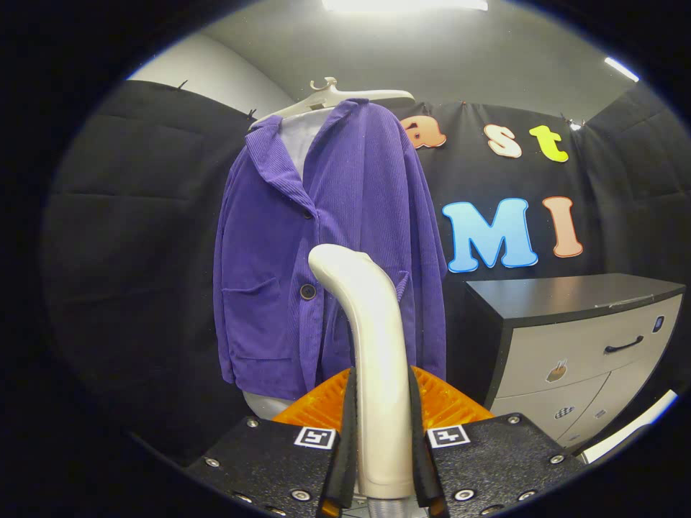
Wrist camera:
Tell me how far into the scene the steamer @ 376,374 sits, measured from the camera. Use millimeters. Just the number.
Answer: 102
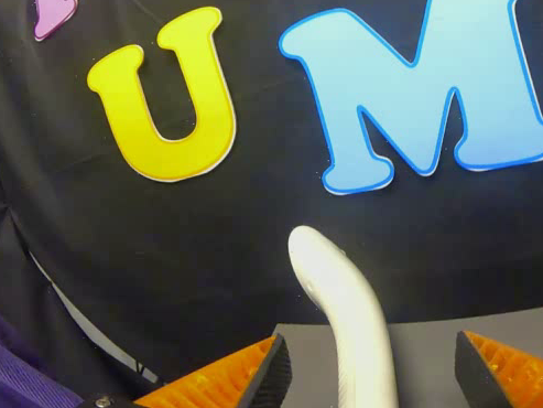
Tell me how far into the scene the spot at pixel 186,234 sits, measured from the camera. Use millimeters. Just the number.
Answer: 707
